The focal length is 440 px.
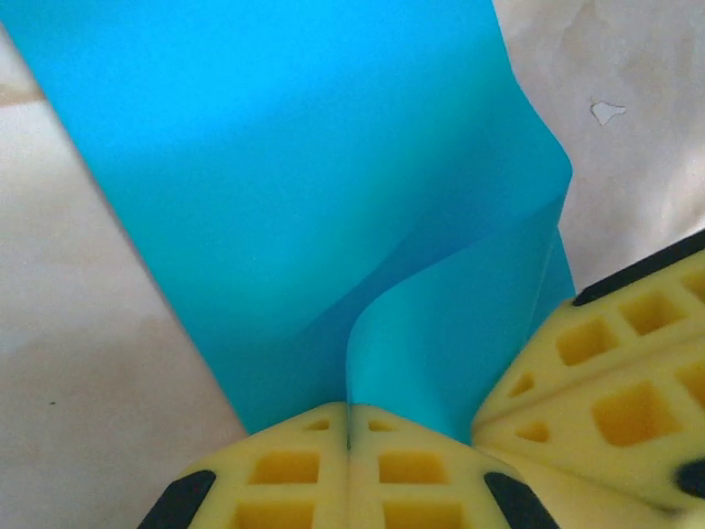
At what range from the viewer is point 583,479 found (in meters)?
0.06

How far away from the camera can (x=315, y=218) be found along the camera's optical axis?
0.09 m

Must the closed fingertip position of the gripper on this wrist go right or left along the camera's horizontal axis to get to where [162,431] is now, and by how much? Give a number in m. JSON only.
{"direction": "left", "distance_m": 0.034}

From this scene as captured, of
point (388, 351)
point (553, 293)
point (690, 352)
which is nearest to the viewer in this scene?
point (690, 352)

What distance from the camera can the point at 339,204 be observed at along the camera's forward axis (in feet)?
0.29

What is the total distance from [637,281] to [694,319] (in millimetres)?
16

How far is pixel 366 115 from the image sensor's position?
0.300 ft

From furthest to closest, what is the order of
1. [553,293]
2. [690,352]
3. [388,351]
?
[553,293] → [388,351] → [690,352]

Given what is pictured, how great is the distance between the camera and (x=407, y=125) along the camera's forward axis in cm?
9.6

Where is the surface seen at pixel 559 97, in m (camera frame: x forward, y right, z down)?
(0.119, 0.059, -0.047)

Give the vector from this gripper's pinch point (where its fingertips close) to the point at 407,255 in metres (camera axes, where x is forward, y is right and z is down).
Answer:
(0.004, 0.013, -0.037)

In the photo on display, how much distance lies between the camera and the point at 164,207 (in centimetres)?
7.6

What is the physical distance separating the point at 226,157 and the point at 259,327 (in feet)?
0.11

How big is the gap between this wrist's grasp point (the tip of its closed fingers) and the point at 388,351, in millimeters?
18

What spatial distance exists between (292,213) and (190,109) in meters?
0.03

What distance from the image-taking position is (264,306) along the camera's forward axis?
0.278 ft

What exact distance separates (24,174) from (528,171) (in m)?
0.11

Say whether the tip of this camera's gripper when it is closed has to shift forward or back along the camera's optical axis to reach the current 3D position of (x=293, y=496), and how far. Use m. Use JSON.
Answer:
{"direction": "back", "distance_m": 0.035}

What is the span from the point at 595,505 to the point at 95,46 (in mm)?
104

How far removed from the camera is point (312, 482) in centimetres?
7.3

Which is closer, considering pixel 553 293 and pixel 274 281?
pixel 274 281

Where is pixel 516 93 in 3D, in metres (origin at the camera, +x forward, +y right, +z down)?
(0.111, 0.044, -0.045)

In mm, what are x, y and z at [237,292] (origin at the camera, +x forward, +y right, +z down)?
(82, -20, 5)

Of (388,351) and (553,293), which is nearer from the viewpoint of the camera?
(388,351)

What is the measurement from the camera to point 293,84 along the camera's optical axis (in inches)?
3.31

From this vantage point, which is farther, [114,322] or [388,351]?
[388,351]
